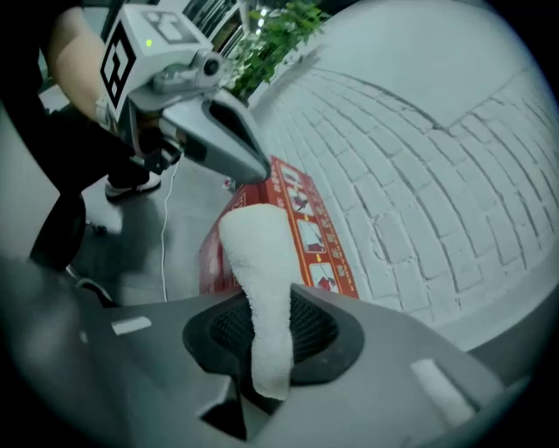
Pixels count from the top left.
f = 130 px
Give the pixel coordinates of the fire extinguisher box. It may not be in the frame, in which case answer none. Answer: (307,230)
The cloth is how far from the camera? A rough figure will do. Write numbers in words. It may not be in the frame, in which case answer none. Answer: three inches
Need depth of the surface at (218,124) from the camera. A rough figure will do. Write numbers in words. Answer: four inches
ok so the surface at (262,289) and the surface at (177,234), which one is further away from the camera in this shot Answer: the surface at (177,234)
